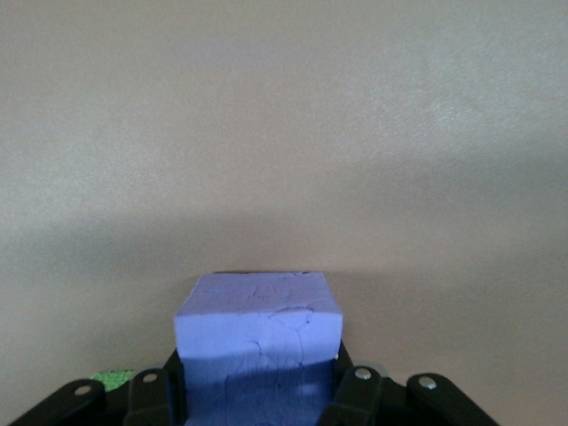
The distance from the camera to point (376, 98) comes out to 17.3 centimeters.
The distance from the camera to point (121, 413) comes out to 10.2 centimeters.
The distance from the camera to point (211, 153) comes out to 17.8 centimeters.
The distance from the camera to point (204, 328) comes out to 11.9 centimeters.
